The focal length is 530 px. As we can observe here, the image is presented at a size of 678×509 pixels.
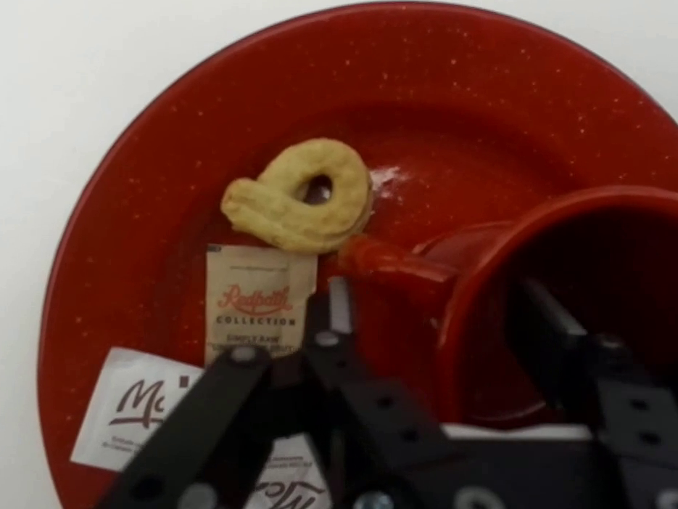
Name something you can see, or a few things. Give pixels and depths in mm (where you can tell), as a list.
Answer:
- plate [149,217]: 194 mm
- biscuit [316,202]: 204 mm
- mug [482,326]
- brown sachet [259,298]: 206 mm

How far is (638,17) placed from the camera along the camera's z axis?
0.21 meters

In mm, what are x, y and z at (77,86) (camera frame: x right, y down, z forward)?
(-101, -65, 204)

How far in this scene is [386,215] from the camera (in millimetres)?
211

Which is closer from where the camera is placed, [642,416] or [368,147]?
[642,416]

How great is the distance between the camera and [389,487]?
7.8 centimetres

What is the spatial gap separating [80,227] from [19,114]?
0.184 ft

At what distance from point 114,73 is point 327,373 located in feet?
0.52

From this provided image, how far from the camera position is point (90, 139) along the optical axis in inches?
8.08

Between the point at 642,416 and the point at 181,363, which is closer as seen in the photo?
the point at 642,416

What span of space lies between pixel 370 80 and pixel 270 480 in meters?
0.16

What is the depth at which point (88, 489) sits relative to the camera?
193 mm

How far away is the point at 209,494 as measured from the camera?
8.0cm

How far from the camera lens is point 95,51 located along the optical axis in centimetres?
20.4

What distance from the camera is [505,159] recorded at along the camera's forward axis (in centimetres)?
20.8

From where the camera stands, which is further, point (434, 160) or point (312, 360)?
point (434, 160)

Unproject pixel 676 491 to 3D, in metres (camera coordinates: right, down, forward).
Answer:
(0.046, 0.032, 0.073)

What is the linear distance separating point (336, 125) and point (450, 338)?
104 mm
